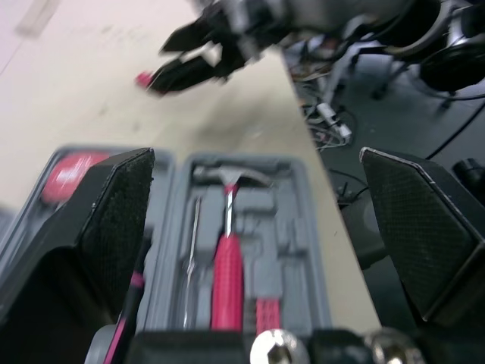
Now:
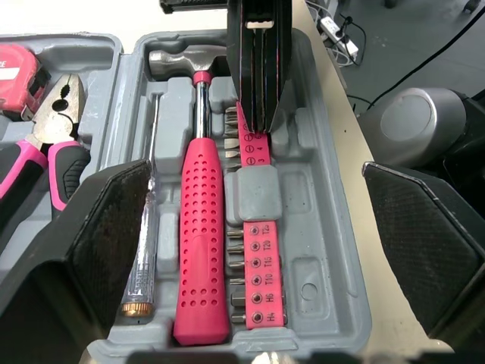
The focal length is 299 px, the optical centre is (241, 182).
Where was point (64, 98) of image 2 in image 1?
hidden
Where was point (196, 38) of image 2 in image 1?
[227, 160]
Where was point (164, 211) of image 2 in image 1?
[202, 287]
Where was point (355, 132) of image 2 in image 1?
[336, 234]
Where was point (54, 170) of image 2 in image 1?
hidden
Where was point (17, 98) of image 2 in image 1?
hidden
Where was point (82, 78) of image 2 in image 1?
hidden
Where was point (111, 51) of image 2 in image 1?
[167, 164]
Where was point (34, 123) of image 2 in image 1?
hidden
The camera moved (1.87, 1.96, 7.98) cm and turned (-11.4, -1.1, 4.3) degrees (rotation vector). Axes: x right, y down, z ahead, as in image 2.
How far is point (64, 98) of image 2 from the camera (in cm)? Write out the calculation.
Match in image 1: hidden, so can't triangulate
Depth ≈ 18.0 cm
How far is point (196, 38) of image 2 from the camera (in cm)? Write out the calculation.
Match in image 1: (227, 160)
Lens distortion: small
Without the rotation = (227, 160) rotated by (11.4, 1.1, -4.3) degrees = (228, 100)
Disparity in y = 100 - 38 = 62 px
Pixels from centre = 100 - 182 = -82 px
Depth = (focal length * move down - pixels from centre * move ahead) / disparity = (299 * 1.96 - (-82) * 7.98) / 62 = (586.04 - (-654.36)) / 62 = 1240.4 / 62 = 20.0 cm
